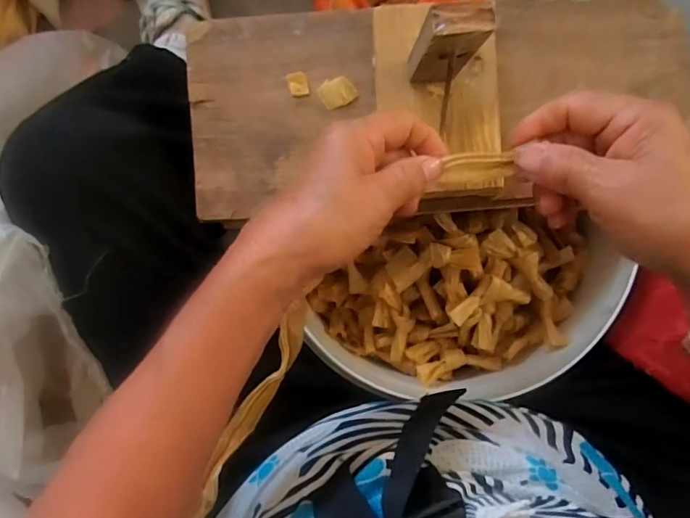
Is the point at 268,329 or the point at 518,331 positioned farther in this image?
the point at 518,331

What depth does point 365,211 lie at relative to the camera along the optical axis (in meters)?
0.256

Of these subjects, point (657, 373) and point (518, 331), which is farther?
point (518, 331)

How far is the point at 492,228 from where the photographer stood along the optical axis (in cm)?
43.6

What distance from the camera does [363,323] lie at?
18.74 inches

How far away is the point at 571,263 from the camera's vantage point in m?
0.460

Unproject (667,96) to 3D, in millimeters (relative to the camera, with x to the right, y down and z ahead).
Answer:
(241, -122, 375)

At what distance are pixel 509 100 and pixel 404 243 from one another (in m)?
0.145

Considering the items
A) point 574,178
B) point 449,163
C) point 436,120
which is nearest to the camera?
point 574,178

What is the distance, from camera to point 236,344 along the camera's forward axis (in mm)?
255

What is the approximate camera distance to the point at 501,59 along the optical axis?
1.236 ft

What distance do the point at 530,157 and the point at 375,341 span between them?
241 millimetres

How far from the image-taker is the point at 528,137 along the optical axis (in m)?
0.288

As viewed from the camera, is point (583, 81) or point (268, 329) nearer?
point (268, 329)

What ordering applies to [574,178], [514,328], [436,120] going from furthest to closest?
[514,328], [436,120], [574,178]

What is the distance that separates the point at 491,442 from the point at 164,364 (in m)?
0.204

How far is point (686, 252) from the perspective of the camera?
0.241 meters

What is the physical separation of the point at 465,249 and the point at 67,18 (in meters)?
0.689

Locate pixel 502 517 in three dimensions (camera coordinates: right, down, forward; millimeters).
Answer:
(83, 136, 263)

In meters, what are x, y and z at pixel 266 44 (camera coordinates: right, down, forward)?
(-0.062, -0.168, 0.394)

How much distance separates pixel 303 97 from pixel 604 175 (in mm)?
225

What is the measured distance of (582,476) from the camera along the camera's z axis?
0.318m

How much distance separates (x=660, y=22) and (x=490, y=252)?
0.718 ft
